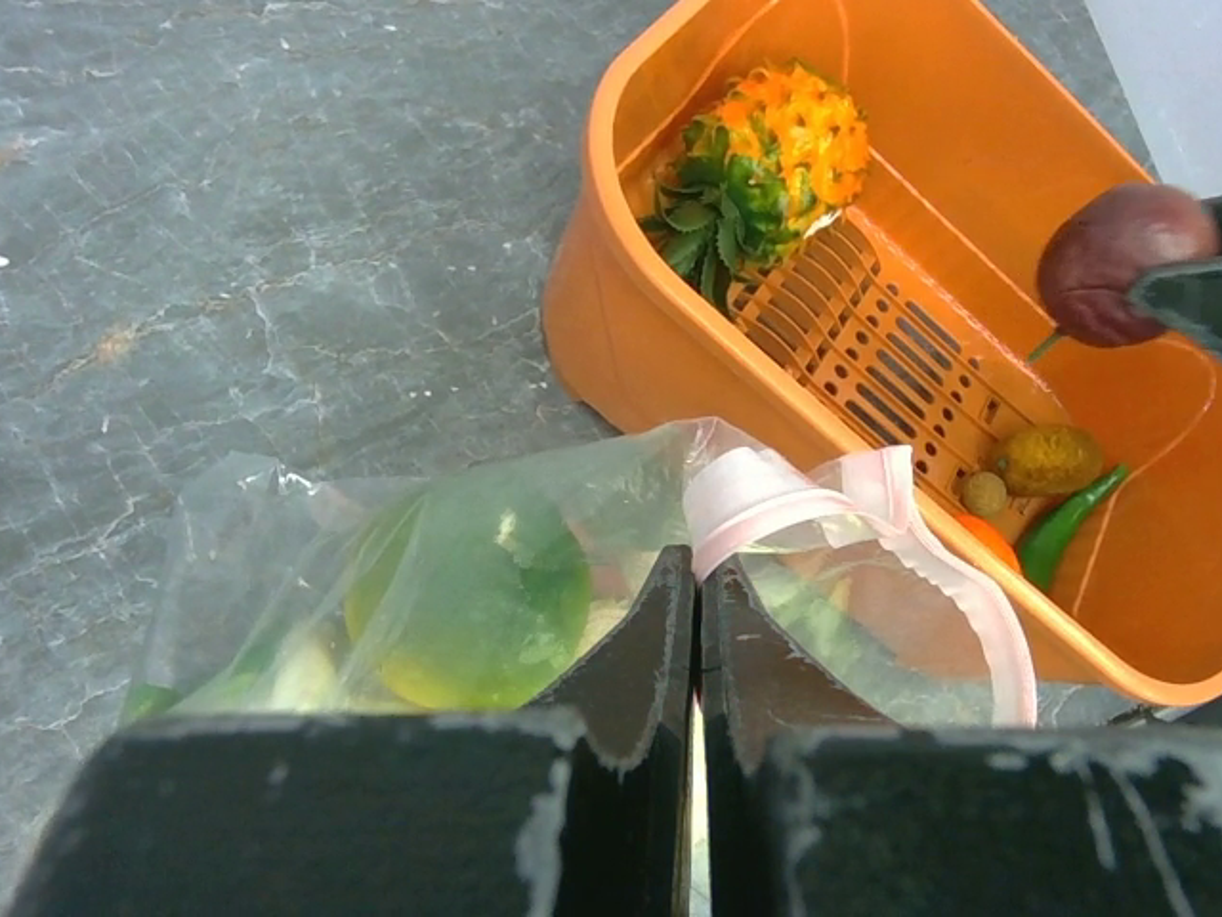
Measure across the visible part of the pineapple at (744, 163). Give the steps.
Physical size ≈ 8.2 cm
Edge pixels: (701, 115), (808, 234)
Apparent size = √((808 − 701)² + (234 − 115)²) = 160 px
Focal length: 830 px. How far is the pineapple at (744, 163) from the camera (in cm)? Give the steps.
Depth = focal length × physical size / apparent size = 830 × 8.2 / 160 = 42.5 cm
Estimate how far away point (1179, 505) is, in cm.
46.9
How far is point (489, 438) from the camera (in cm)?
42.3
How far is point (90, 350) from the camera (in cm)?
35.8
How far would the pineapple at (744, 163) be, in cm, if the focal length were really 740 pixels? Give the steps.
Depth = focal length × physical size / apparent size = 740 × 8.2 / 160 = 37.9 cm
